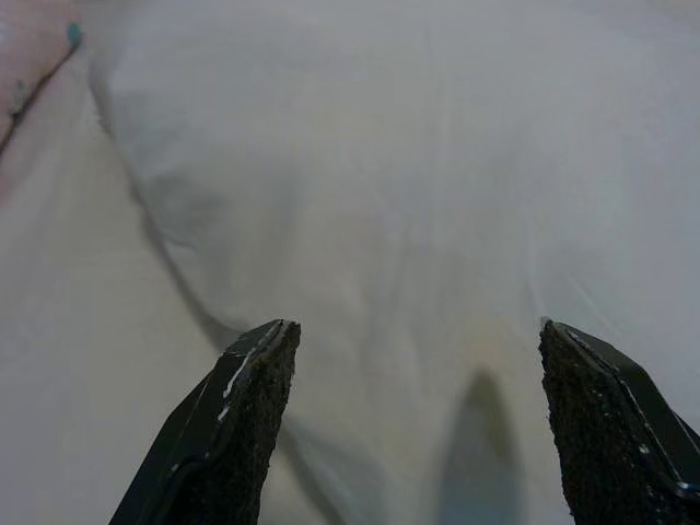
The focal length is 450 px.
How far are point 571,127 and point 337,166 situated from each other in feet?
0.306

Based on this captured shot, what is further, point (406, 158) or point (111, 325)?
point (111, 325)

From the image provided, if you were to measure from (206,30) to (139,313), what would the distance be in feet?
0.681

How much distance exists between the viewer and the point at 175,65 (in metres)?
0.263

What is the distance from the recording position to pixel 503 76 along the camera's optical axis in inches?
7.47

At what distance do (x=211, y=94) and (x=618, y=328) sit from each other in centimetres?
21.8

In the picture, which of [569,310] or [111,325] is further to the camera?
[111,325]

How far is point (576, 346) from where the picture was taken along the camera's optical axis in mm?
93

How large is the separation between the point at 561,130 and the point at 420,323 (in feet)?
0.307

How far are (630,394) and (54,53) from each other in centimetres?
74.3

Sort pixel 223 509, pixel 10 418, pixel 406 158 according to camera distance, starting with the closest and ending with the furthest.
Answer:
pixel 223 509 < pixel 406 158 < pixel 10 418

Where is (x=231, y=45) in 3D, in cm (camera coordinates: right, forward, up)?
(-7.1, 25.2, 12.7)

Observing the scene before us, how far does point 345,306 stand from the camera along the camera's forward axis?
0.165m

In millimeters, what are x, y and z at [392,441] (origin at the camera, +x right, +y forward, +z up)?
(12, 143, -57)

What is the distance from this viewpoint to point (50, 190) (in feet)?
1.444

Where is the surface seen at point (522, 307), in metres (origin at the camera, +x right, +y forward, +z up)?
(0.055, 0.144, -0.014)

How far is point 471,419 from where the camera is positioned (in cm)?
13.9

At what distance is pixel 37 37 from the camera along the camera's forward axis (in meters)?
0.557

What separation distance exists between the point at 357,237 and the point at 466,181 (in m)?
0.047

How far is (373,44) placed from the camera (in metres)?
0.219

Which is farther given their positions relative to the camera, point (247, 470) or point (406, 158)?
point (406, 158)

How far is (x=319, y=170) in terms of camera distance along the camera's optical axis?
185 mm

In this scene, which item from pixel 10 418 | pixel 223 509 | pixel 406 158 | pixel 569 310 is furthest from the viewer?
pixel 10 418
